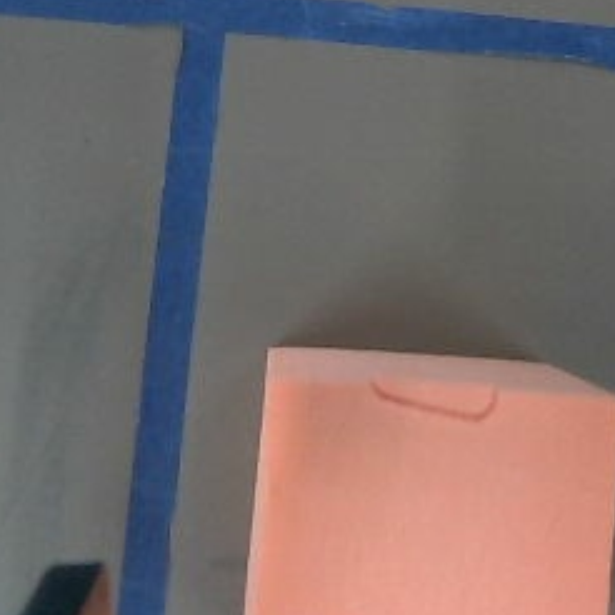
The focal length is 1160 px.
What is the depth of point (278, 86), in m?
0.254
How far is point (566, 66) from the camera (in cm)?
25.8
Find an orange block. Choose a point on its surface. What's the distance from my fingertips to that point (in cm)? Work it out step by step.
Where the fingertips would meet: at (456, 584), depth ≈ 16.0 cm
Orange block: at (433, 493), depth ≈ 19.0 cm
Forward = object depth - fingertip depth = 19.0 - 16.0 = 3.0 cm
Right of the fingertips ≈ -0.2 cm
Down from the fingertips ≈ -0.4 cm
Straight-line distance = √(forward² + right² + down²) = √(3.0² + (-0.2)² + (-0.4)²) = 3.0 cm
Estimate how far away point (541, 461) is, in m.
0.192
